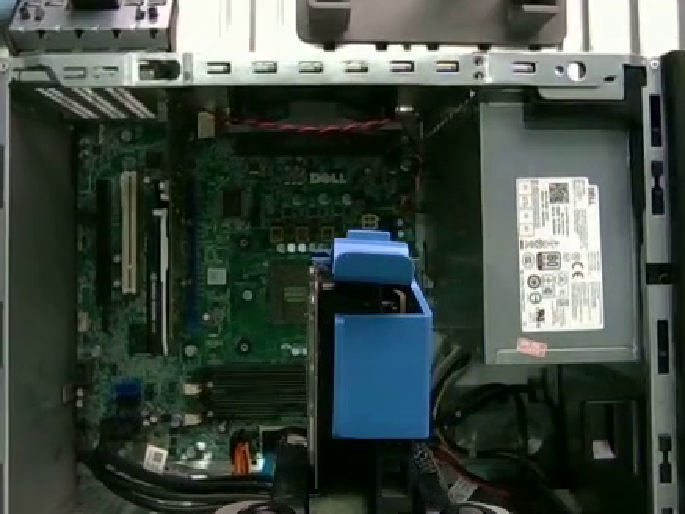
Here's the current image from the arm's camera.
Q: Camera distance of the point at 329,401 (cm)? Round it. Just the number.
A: 13
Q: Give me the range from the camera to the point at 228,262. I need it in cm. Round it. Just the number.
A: 45
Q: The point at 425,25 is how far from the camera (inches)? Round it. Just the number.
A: 18
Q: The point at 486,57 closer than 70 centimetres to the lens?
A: Yes
